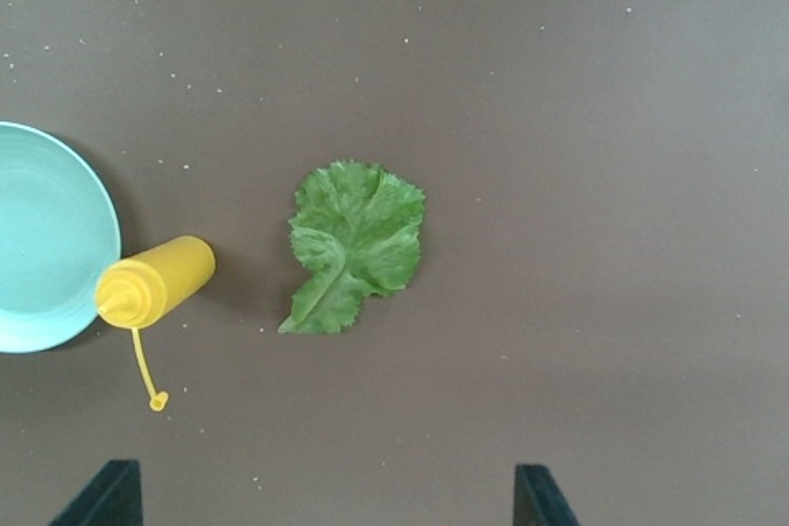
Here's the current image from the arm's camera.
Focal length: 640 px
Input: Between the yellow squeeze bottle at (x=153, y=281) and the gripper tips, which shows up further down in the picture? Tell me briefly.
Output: The gripper tips are further down in the picture.
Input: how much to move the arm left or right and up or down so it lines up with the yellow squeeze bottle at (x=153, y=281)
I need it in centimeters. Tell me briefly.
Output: Move 13.4 cm left and 0.7 cm up to align with the yellow squeeze bottle at (x=153, y=281).
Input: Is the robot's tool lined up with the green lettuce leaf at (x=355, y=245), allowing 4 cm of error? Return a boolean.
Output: true
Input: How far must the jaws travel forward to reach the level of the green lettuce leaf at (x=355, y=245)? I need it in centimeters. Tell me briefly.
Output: Looks like 38.9 cm.
